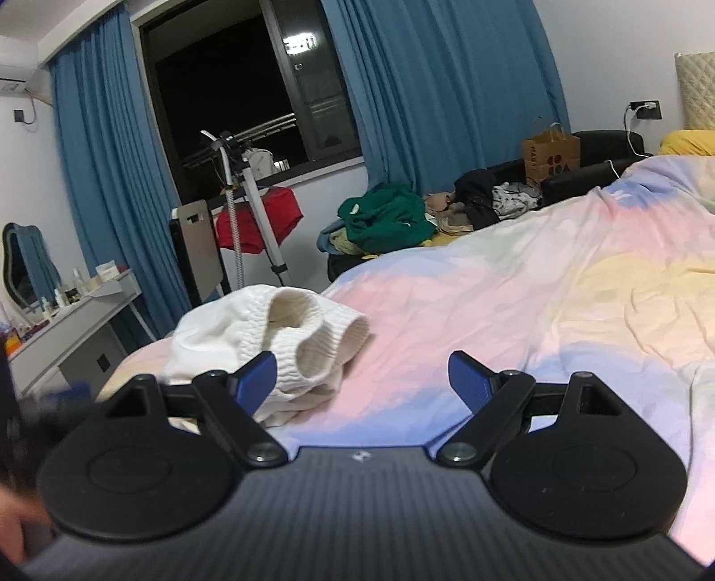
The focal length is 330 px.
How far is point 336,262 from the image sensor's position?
61.36 inches

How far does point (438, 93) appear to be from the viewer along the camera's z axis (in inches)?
63.45

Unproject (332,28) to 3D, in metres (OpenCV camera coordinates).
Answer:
(-0.169, -1.345, 1.388)

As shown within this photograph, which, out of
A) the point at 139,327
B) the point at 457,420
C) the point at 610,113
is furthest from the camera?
the point at 139,327

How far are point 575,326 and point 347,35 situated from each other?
5.723ft

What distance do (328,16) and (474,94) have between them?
0.934 m

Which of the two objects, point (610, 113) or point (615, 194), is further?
point (610, 113)

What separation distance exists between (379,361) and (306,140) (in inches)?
67.43

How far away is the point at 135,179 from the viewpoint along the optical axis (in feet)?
5.246

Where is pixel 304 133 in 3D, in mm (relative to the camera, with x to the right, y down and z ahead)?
(-352, -878, 1815)

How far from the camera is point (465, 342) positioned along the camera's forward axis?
42.9 cm

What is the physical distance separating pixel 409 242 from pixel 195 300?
871 mm

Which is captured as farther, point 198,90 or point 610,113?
point 198,90

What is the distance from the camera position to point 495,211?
54.30 inches

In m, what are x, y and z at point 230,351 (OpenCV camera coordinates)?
(-0.163, 0.085, 0.378)

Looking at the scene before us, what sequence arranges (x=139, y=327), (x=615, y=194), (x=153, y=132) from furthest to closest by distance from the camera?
(x=139, y=327), (x=153, y=132), (x=615, y=194)

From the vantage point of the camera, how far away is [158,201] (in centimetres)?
166.7

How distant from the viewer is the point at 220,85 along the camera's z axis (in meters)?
1.726

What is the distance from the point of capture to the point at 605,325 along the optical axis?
0.359 meters

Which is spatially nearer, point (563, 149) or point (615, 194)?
point (615, 194)

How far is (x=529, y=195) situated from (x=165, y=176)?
6.783 feet

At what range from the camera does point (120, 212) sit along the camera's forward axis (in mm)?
1654

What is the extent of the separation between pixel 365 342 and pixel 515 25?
214.6 cm
